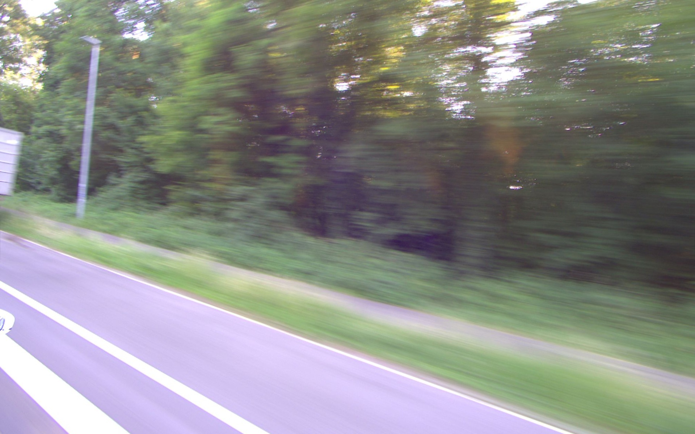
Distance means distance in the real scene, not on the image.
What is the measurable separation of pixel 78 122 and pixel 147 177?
153 inches

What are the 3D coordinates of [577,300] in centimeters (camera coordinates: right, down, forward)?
(515, 160, 805)

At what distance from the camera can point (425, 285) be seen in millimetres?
9276

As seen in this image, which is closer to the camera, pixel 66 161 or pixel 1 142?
pixel 1 142

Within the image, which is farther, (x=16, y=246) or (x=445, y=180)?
(x=445, y=180)

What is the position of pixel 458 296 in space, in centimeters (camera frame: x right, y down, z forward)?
(262, 162, 859)

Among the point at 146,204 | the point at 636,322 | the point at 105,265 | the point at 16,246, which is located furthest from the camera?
the point at 146,204

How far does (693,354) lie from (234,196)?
12009mm

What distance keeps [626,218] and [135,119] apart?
21.1 metres

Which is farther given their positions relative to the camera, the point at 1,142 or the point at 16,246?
the point at 1,142

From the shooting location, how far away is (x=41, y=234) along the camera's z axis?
11.0m

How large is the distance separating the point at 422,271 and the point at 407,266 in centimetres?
50

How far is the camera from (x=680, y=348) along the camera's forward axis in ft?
20.0

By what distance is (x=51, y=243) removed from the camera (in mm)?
9997

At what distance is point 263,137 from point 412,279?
9.38m

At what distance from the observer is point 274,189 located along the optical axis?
13.5 metres

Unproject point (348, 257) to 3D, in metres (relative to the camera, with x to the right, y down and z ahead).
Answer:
(-0.03, 0.86, 10.41)

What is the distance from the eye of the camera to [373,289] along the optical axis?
923cm

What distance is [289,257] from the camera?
10926 mm

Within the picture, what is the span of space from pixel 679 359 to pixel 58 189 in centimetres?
3108

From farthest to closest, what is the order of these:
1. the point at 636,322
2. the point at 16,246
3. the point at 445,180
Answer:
1. the point at 445,180
2. the point at 16,246
3. the point at 636,322

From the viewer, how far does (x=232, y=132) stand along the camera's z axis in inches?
487

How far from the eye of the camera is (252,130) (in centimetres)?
1329
